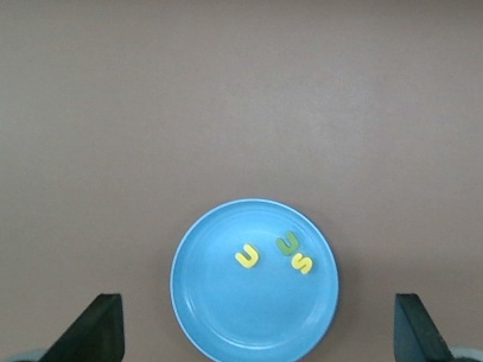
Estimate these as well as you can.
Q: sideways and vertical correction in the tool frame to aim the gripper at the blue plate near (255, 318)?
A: 0.031 metres left and 0.198 metres down
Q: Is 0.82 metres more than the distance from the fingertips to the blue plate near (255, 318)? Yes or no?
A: yes
